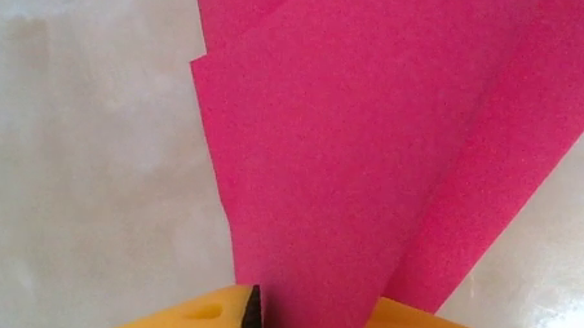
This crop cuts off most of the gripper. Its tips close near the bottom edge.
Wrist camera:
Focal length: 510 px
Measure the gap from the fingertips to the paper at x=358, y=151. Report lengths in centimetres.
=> 3.6 centimeters.
